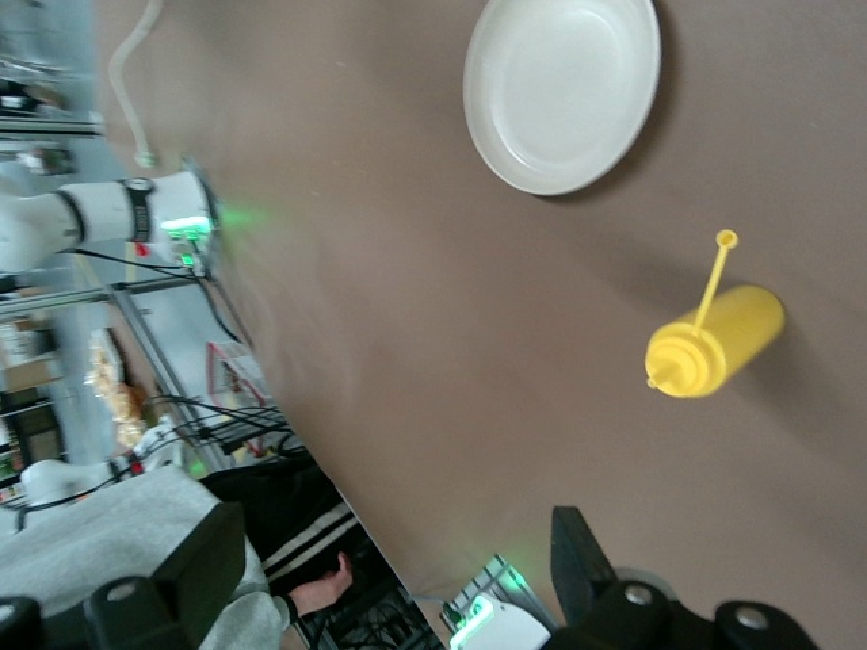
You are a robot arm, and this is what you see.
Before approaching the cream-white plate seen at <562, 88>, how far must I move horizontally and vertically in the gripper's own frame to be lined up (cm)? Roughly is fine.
The alignment correction needed for the cream-white plate seen at <562, 88> in gripper coordinates is 13 cm right and 24 cm up.
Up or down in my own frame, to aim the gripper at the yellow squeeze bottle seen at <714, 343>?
In the tool frame, pointing straight at the yellow squeeze bottle seen at <714, 343> requires the gripper to move up.
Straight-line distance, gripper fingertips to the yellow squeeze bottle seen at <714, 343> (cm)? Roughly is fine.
The fingertips are 23 cm from the yellow squeeze bottle seen at <714, 343>.
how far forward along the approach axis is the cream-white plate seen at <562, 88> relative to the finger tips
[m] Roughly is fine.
About 0.34 m, forward only.
